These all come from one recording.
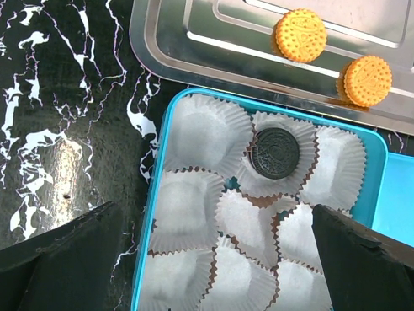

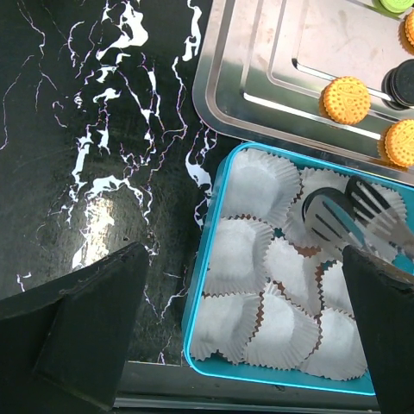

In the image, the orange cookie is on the right.
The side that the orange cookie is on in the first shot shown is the right.
